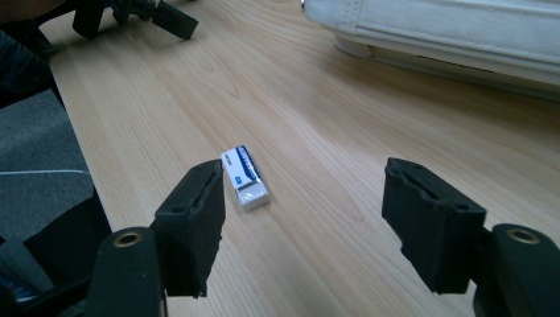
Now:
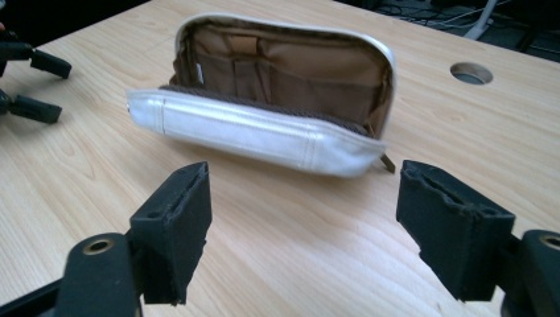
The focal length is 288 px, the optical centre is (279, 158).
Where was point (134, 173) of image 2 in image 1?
[284, 95]
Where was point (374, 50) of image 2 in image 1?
out of view
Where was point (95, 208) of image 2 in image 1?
[243, 127]
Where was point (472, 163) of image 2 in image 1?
out of view
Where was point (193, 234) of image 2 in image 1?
on the gripper
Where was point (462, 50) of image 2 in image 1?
out of view
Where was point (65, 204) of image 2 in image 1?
[208, 119]
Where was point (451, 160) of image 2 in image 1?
out of view
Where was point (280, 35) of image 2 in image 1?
out of view
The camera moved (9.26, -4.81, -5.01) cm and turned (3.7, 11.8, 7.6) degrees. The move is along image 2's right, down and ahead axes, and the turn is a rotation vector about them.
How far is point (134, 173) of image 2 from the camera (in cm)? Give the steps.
In image 1: (284, 95)
Lens distortion: small
Without the rotation = (284, 95) rotated by (-3.7, -11.8, -7.6) degrees = (217, 117)
Shift in x = 217 − 134 = 83 px
Pixels from centre = 217 − 279 = -62 px
Depth = (focal length × move right − pixels from centre × move ahead) / shift = (288 × 9.26 − (-62) × (-5.01)) / 83 = (2666.88 − 310.62) / 83 = 2356.26 / 83 = 28.4 cm
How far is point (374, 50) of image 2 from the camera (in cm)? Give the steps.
In image 1: out of view, so can't triangulate
Estimated depth ≈ 23.5 cm
